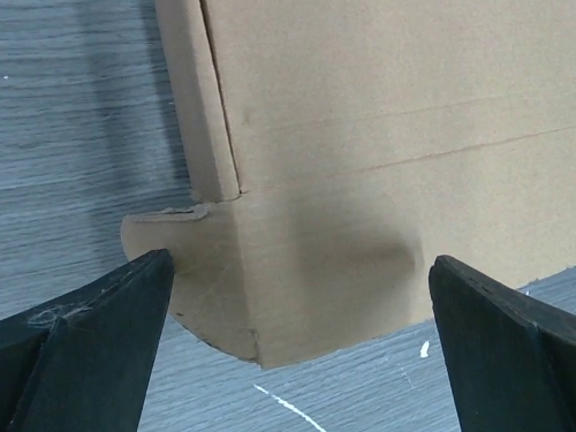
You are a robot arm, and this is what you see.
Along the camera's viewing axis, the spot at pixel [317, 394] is 225 millimetres out.
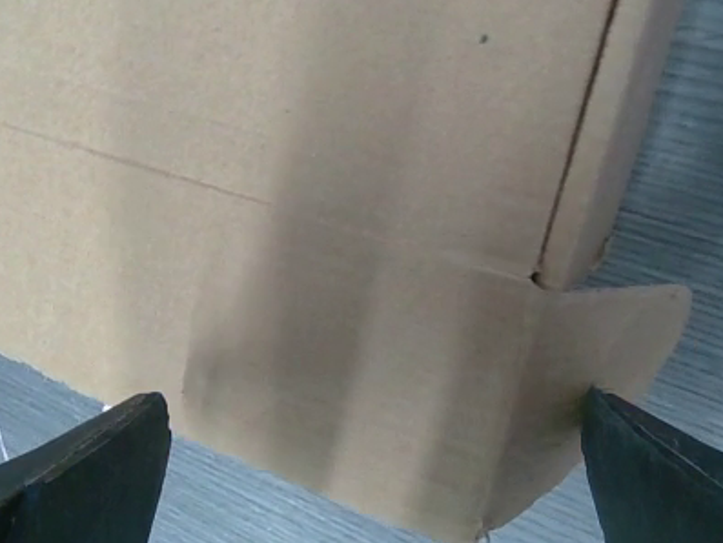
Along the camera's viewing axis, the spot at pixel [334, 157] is 131 millimetres out.
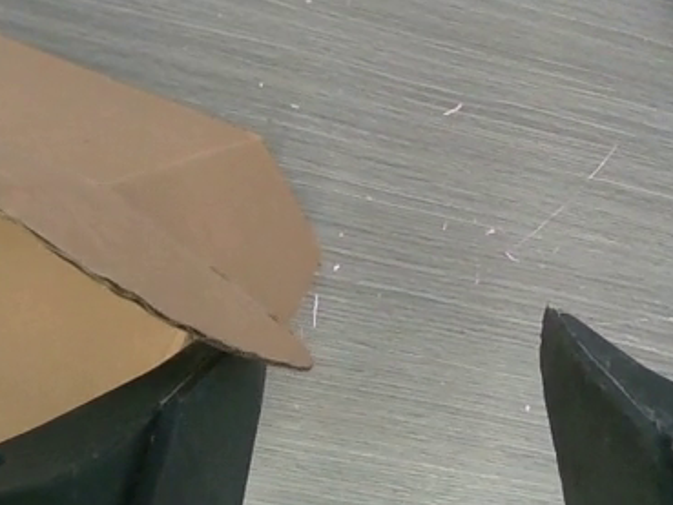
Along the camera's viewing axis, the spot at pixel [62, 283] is 361 millimetres out.
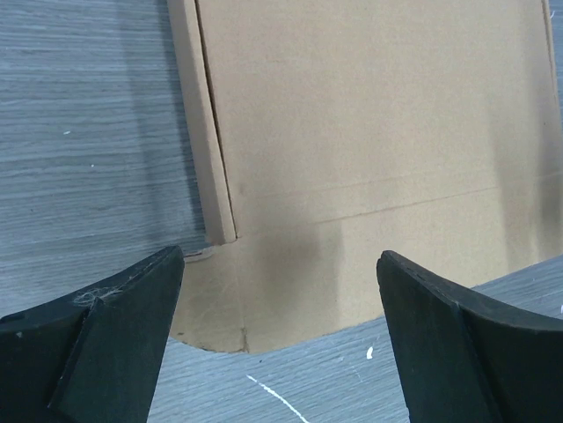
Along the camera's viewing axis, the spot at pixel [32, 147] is 185 millimetres out.
